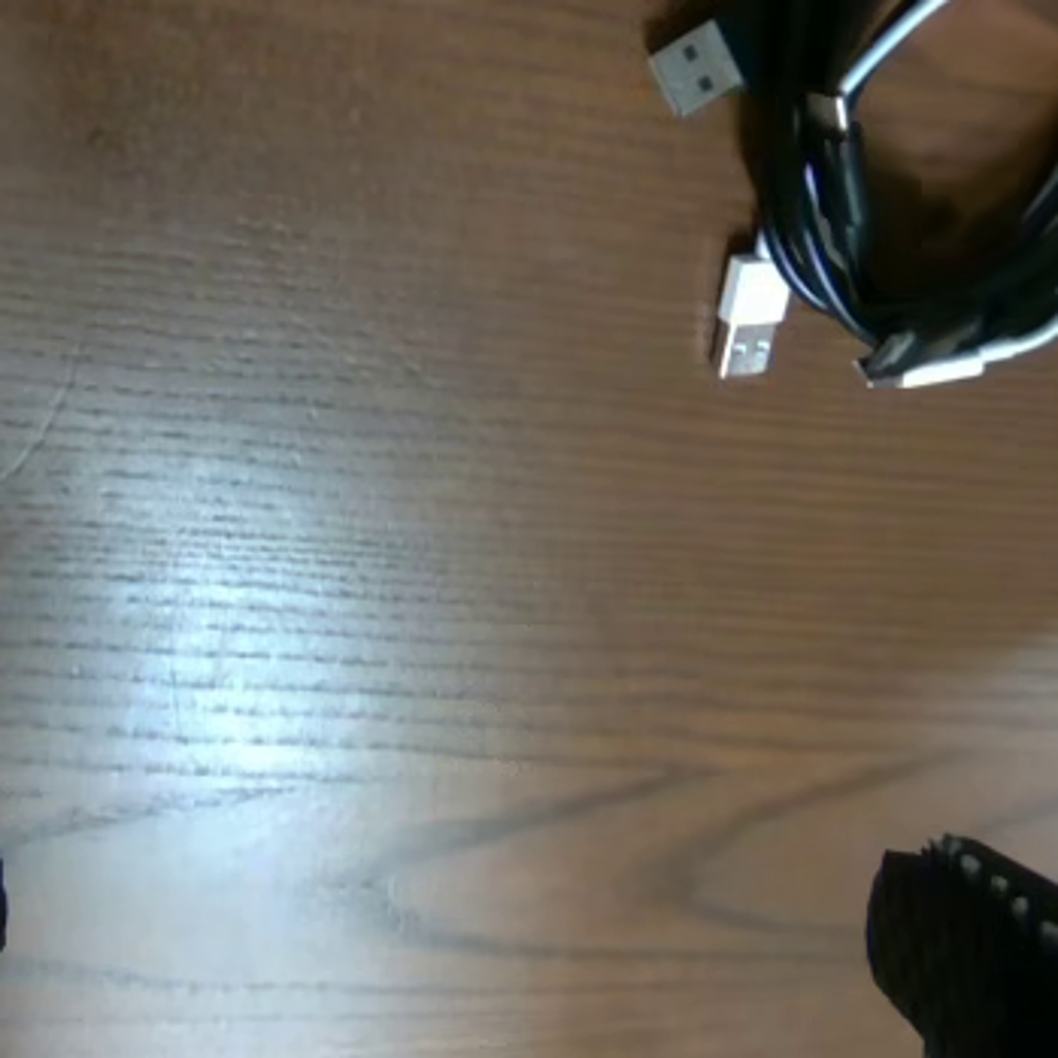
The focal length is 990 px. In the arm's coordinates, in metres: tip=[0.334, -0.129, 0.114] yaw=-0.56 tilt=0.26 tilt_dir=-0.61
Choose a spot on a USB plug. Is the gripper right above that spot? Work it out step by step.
USB plug: at (695, 71)
Going straight down, the gripper lands at: (286, 445)
Error right in the image ~ 0.075 m
Error up in the image ~ 0.070 m
Image right, in the arm's axes = (cos(yaw), sin(yaw)) = (cos(-0.56), sin(-0.56)) = (0.847, -0.531)
Image up, in the arm's axes = (-sin(yaw), cos(yaw)) = (0.531, 0.847)
Move = error right * image right + error up * image up = 0.075 * (0.847, -0.531) + 0.070 * (0.531, 0.847) = (0.101, 0.019) m
Target = tip + move = (0.334, -0.129) + (0.101, 0.019) = (0.435, -0.110) m
Distance to move = sqrt(0.101**2 + 0.019**2) = 0.103 m
Lined up (within 0.02 m)? 0.103 >= 0.02, so no
